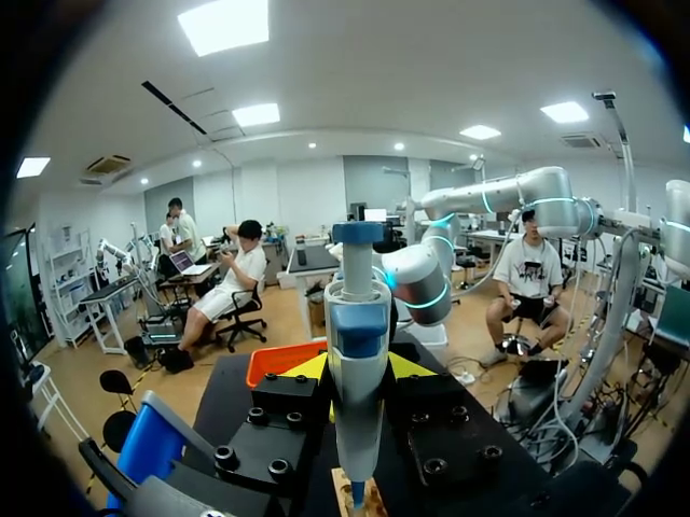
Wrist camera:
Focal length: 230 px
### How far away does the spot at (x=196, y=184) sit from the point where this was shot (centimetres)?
Roughly 417.8 centimetres.

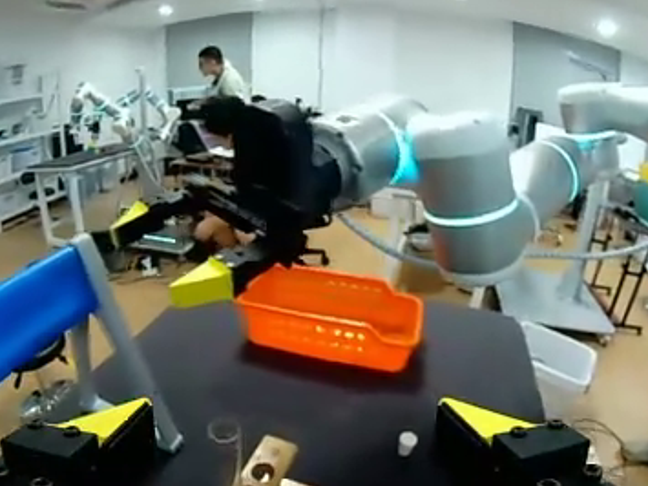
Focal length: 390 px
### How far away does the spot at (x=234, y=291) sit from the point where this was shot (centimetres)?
Roughly 24.7 centimetres.

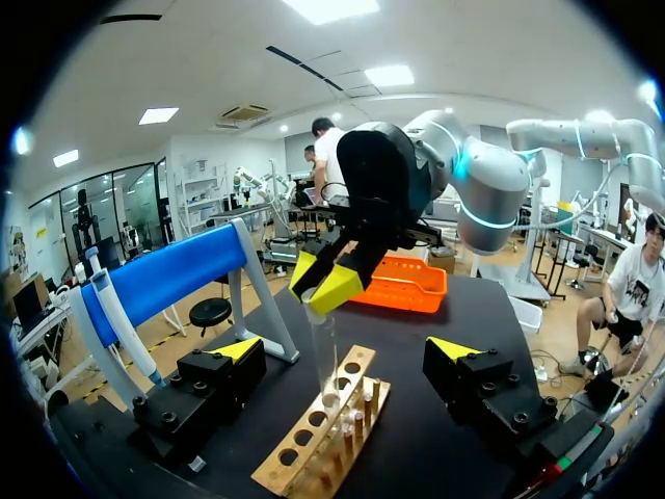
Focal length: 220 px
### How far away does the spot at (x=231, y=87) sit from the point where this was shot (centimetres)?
Roughly 204.2 centimetres.

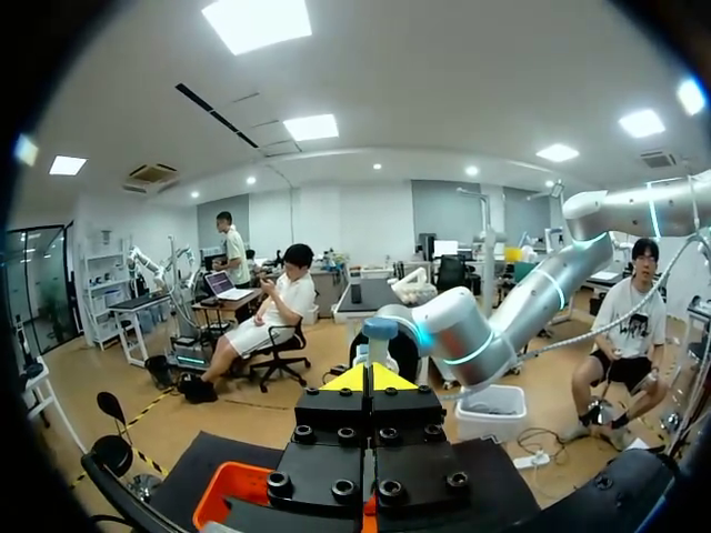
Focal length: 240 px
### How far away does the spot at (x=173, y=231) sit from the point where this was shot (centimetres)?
Roughly 407.9 centimetres.

